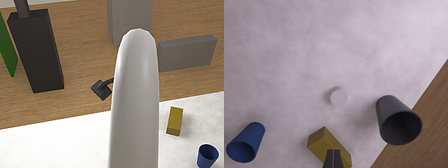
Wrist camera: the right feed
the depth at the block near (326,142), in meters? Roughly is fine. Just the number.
0.44
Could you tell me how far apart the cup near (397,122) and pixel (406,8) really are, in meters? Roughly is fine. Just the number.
0.27
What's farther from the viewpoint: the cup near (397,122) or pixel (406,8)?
cup near (397,122)
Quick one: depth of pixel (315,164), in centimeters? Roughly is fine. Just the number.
53
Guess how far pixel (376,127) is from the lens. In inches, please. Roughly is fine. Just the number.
19
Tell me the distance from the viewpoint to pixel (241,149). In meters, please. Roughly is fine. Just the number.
0.43
